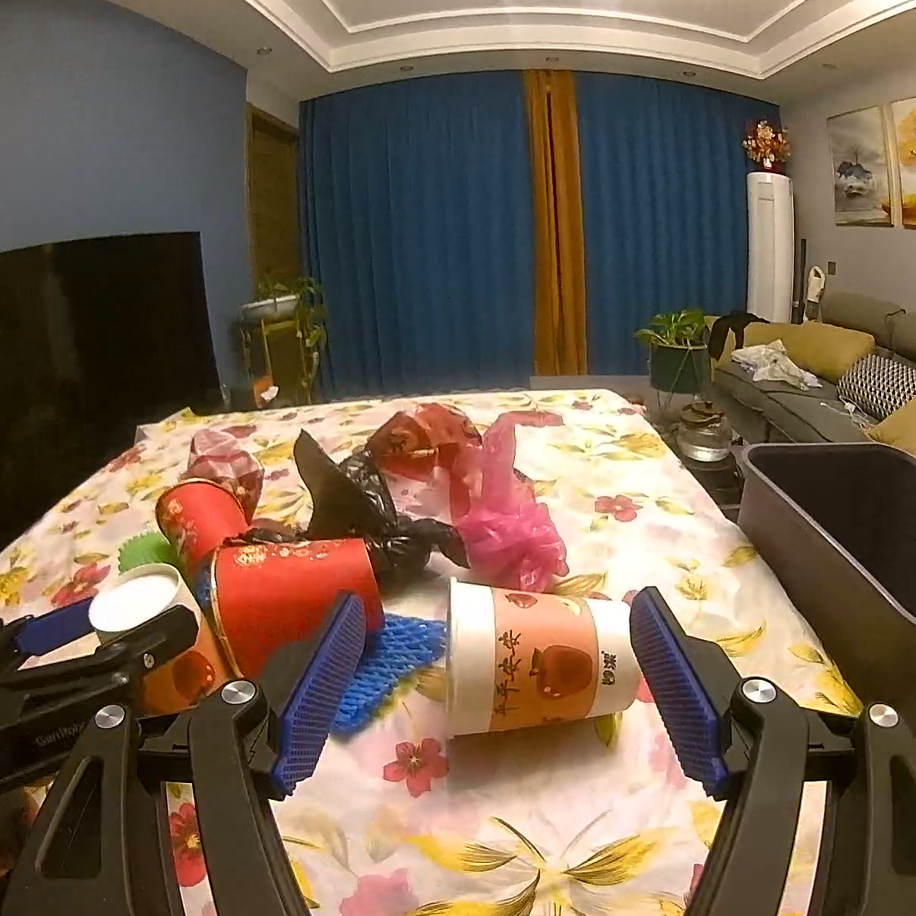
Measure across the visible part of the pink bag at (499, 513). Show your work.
Actual size ≈ 5.2 cm
Opposite edges: (458, 530), (536, 499)
Size in pixels = √((536 − 458)² + (530 − 499)²) = 84 px
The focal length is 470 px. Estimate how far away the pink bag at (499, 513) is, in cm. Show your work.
Depth = focal length × actual size / size in pixels = 470 × 5.2 / 84 = 29.1 cm
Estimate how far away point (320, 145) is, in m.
2.63
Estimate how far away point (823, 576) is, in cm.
22.1
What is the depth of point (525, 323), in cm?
321.9
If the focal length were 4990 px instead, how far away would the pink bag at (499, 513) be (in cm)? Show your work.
Depth = focal length × actual size / size in pixels = 4990 × 5.2 / 84 = 308.9 cm
